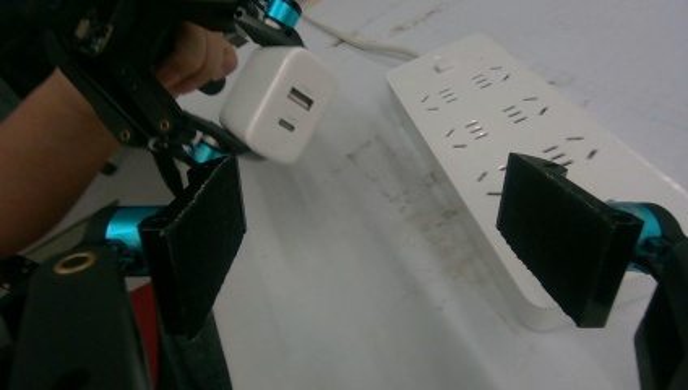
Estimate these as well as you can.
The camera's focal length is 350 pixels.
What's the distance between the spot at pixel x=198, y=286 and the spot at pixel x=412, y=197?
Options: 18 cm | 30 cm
18 cm
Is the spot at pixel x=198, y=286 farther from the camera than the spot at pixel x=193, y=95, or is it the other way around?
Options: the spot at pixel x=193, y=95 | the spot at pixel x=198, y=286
the spot at pixel x=193, y=95
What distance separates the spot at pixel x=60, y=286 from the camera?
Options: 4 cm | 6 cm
6 cm
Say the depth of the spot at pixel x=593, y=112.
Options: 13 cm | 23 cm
23 cm
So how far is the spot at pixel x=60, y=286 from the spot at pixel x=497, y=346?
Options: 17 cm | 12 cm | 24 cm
17 cm
